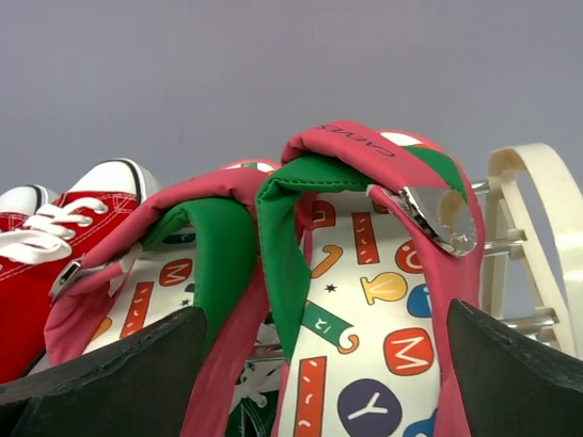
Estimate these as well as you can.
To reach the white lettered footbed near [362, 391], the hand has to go right.
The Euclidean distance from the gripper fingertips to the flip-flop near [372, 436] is 4.8 cm.
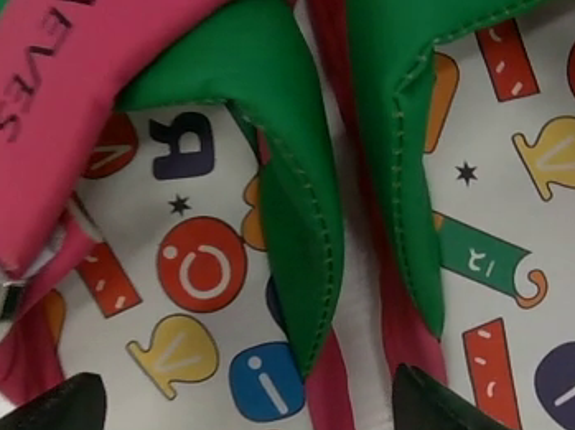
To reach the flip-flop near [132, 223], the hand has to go left.
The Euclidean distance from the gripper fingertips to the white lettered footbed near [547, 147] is 10.2 cm.
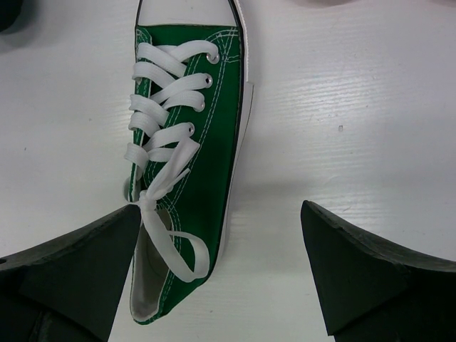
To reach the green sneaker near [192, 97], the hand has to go left.
